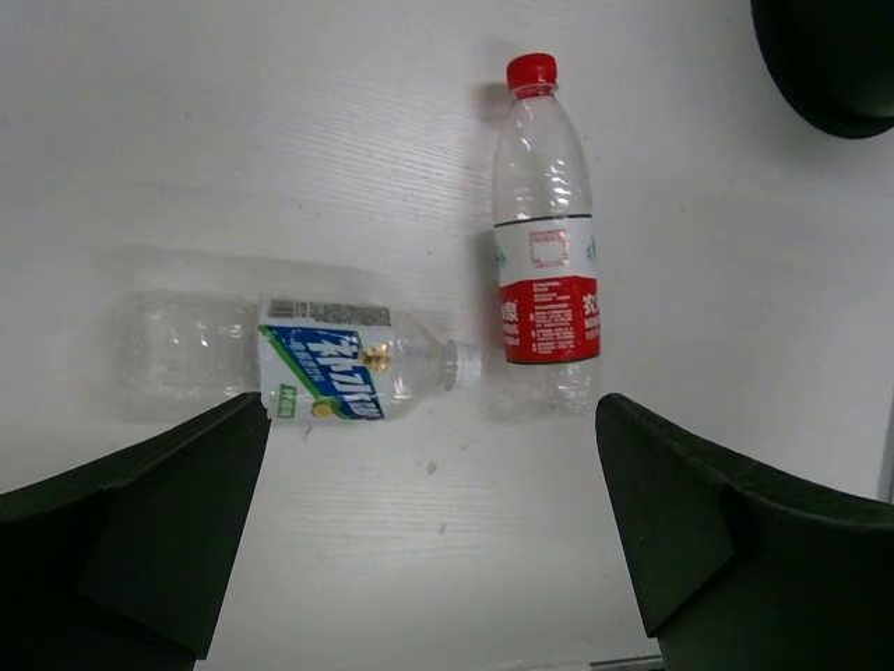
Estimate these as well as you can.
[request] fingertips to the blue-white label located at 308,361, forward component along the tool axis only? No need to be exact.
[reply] 90 millimeters
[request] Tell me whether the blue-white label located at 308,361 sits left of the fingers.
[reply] yes
